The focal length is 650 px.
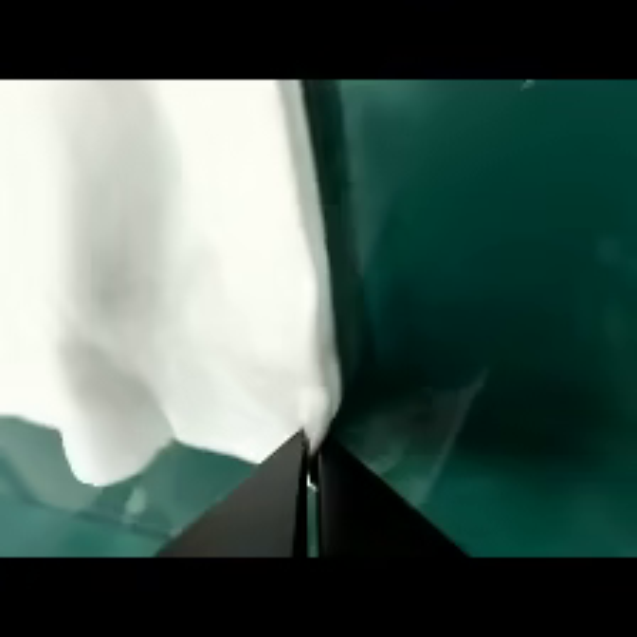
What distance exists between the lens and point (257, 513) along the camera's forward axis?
0.12 metres

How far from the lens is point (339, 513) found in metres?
0.12

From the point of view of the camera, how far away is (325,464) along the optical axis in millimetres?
147

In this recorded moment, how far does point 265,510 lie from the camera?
0.392 feet

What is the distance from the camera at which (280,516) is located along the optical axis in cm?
11.7

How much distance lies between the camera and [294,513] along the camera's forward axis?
0.388 ft

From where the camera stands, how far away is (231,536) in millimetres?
109

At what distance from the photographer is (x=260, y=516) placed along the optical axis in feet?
0.38

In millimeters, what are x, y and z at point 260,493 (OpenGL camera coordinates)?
(-3, -27, -127)

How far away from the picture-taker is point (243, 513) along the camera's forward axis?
0.12m
